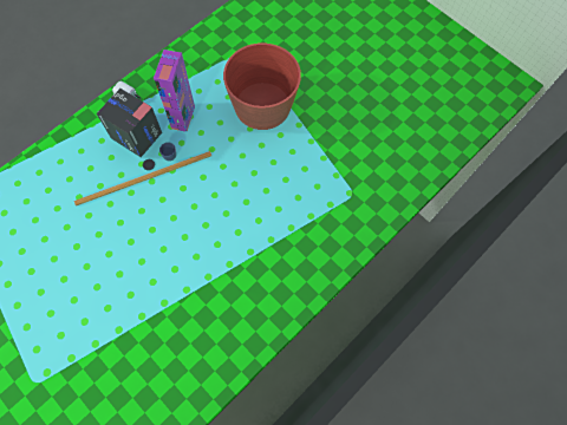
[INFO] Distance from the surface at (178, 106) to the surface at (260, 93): 187 mm
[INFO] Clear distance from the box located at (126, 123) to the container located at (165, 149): 26 mm
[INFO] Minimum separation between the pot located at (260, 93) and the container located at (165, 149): 132 mm
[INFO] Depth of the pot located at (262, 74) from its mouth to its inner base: 97 mm
